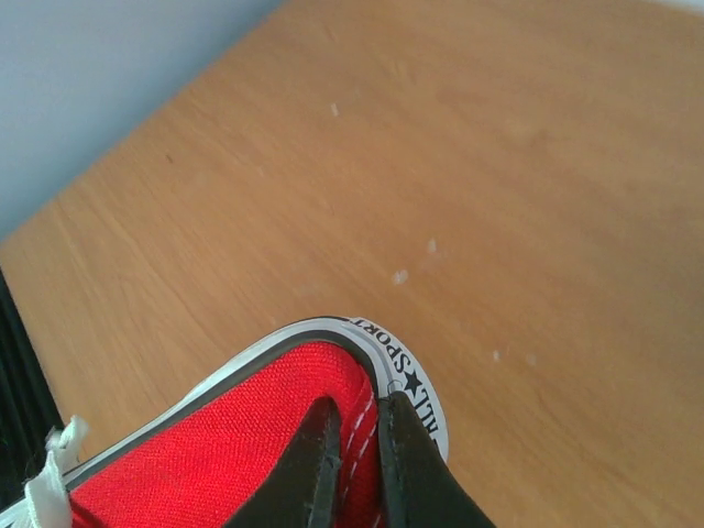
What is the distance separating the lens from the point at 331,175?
445mm

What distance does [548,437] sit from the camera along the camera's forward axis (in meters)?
0.294

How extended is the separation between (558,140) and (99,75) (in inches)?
21.74

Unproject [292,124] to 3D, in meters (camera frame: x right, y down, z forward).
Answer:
(-0.069, -0.159, 0.493)

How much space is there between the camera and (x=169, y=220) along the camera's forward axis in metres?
0.485

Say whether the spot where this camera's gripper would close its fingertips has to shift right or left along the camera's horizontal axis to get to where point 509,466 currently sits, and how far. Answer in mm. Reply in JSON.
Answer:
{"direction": "right", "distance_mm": 107}

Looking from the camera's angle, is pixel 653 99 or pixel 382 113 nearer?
pixel 653 99

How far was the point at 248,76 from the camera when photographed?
0.554 meters

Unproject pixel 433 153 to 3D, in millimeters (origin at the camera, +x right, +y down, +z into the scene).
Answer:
(80, -107, 421)

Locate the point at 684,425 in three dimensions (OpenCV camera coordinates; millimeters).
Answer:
(214, 104, 275)

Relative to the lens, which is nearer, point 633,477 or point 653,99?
point 633,477

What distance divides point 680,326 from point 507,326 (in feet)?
0.378

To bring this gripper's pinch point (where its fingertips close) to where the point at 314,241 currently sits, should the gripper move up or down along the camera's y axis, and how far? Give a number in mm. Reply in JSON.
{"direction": "up", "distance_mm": 55}

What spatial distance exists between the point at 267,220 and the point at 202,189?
0.103 m

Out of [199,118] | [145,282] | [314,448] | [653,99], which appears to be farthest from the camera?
[199,118]

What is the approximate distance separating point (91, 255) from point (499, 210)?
1.476 ft

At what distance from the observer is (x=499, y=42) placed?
0.459 m

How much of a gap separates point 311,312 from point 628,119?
330mm

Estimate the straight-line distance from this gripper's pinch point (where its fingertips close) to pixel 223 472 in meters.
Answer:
0.056

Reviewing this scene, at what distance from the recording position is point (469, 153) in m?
0.410

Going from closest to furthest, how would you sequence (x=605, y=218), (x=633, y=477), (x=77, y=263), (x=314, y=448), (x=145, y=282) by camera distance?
(x=314, y=448) < (x=633, y=477) < (x=605, y=218) < (x=145, y=282) < (x=77, y=263)

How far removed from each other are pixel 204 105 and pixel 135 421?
0.387 m

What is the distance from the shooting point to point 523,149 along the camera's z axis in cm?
39.5

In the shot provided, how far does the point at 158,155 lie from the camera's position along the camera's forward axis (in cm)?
53.9

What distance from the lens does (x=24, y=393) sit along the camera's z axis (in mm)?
438

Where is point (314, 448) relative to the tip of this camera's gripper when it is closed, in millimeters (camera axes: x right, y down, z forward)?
(-7, -4, -27)

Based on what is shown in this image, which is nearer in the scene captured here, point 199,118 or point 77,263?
point 77,263
